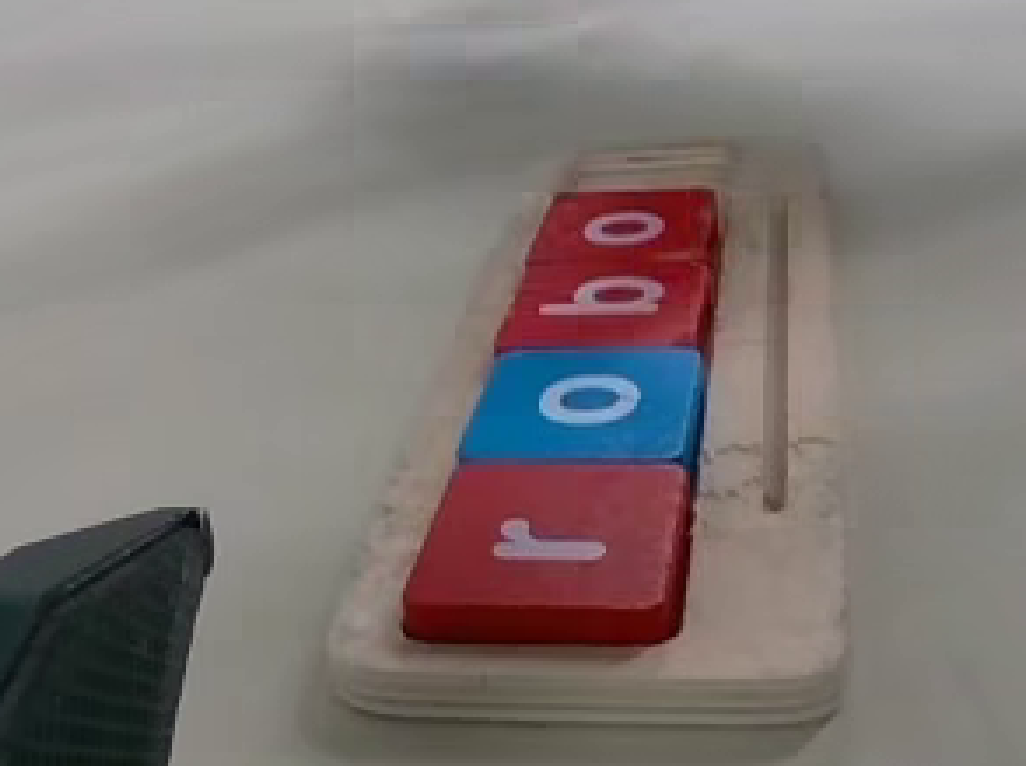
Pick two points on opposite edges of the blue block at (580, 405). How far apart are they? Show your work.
Actual size ≈ 3.3 cm
Opposite edges: (479, 402), (703, 409)
Apparent size = √((703 - 479)² + (409 - 402)²) = 224 px
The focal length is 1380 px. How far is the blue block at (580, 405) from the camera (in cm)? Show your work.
Distance from the camera = focal length · actual size / apparent size = 1380 · 3.3 / 224 = 20.3 cm
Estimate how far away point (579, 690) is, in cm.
16.3
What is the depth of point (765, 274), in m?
0.242
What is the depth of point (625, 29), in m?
0.374
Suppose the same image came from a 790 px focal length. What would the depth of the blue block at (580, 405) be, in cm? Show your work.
Distance from the camera = focal length · actual size / apparent size = 790 · 3.3 / 224 = 11.6 cm
